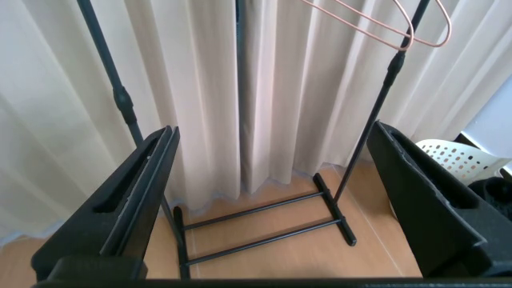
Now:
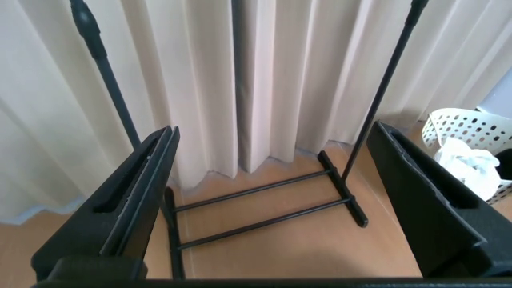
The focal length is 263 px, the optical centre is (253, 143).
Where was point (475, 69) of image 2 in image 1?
[457, 101]
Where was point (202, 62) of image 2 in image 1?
[210, 106]
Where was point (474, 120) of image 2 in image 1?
[454, 150]
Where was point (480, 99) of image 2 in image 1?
[463, 126]
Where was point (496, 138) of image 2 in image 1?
[473, 167]
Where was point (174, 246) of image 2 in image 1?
[183, 262]
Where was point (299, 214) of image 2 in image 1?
[295, 234]
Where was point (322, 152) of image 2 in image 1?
[317, 174]
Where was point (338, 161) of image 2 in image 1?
[331, 183]
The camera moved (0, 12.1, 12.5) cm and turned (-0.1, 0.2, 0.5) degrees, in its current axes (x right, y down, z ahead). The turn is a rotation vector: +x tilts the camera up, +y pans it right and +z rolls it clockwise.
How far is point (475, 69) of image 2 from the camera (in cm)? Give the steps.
Same point in image 1: (457, 101)
Lens distortion: small
Corrected for the turn = (457, 101) rotated by (0.1, -0.2, -0.5) degrees = (455, 99)
Parallax in y = 99 - 69 = 30 px
Pixels from centre = 99 - 143 = -44 px
Depth = (focal length * move down - pixels from centre * move ahead) / parallax = (263 * 12.1 - (-44) * 12.5) / 30 = (3182.3 - (-550)) / 30 = 3732.3 / 30 = 124.4 cm
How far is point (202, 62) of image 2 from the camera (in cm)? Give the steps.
Same point in image 1: (210, 106)
Lens distortion: small
Corrected for the turn = (210, 106) rotated by (0.1, -0.2, -0.5) degrees = (209, 106)
Parallax in y = 106 - 62 = 44 px
Pixels from centre = 106 - 143 = -37 px
Depth = (focal length * move down - pixels from centre * move ahead) / parallax = (263 * 12.1 - (-37) * 12.5) / 44 = (3182.3 - (-462.5)) / 44 = 3644.8 / 44 = 82.8 cm
